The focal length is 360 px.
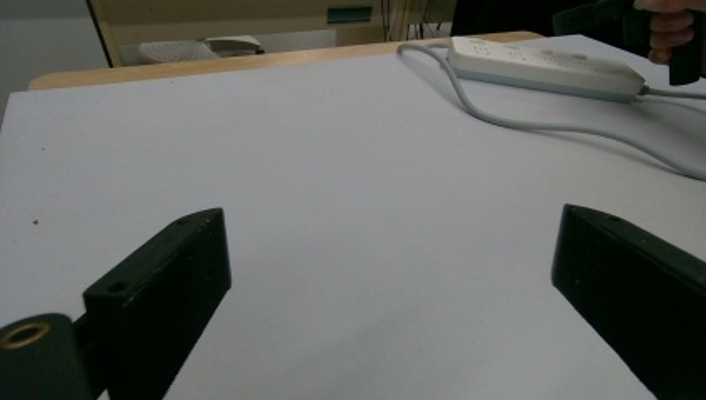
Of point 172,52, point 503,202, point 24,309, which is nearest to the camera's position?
point 24,309

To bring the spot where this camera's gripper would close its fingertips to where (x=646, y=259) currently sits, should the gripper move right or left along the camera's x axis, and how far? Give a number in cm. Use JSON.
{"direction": "right", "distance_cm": 4.8}

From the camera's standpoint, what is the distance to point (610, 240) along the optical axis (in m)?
0.078

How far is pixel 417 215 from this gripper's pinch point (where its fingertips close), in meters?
0.126

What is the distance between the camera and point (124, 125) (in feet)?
0.938

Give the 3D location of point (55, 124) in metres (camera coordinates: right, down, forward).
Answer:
(-0.231, -0.059, 0.278)

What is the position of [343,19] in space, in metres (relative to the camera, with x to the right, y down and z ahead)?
(-0.041, -0.771, 1.533)

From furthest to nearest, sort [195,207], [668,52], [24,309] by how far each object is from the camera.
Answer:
[668,52] > [195,207] > [24,309]

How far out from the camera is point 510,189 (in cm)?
26.7

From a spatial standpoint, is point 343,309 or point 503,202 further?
point 503,202

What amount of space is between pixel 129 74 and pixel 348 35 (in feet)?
5.233

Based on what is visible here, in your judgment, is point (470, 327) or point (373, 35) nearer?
point (470, 327)

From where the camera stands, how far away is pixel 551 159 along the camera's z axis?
0.306 meters

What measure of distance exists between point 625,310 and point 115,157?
0.293m

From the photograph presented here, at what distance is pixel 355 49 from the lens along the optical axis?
1.740 feet

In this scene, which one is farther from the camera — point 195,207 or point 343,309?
point 195,207

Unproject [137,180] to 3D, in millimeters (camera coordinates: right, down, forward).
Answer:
(-143, -13, 237)

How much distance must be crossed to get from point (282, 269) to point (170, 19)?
1.372 meters

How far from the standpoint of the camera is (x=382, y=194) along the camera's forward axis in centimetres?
24.9

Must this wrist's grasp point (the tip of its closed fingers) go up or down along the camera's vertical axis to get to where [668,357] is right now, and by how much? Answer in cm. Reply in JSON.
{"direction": "down", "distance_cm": 2.2}

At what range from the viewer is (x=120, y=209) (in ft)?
0.712

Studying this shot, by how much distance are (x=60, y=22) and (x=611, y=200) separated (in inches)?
55.89

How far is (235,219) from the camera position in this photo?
220 mm

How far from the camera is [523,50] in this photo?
0.438 meters

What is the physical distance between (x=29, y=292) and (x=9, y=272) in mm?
19

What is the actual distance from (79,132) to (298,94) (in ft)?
0.602

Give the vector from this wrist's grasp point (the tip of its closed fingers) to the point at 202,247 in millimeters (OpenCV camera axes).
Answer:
(-45, 3, -30)
